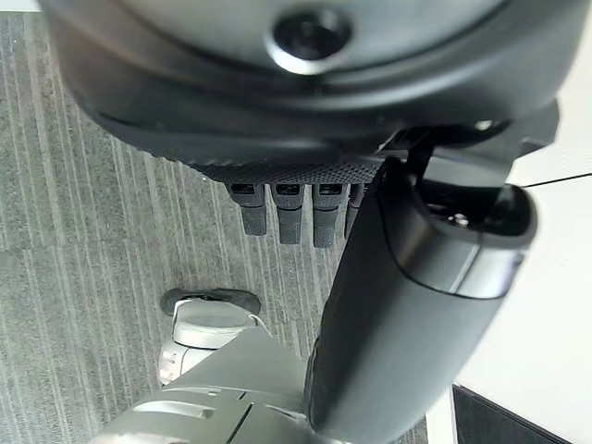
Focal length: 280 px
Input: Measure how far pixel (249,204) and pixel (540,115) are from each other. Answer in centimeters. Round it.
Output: Just about 11 cm.
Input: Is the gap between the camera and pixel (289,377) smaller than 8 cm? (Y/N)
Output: N
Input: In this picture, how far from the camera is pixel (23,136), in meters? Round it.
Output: 0.45 m, roughly.
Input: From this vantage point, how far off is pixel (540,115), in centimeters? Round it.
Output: Approximately 6 cm.
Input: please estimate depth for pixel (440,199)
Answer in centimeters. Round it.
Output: I'd say 6 cm.
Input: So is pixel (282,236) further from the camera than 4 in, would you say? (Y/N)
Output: Y
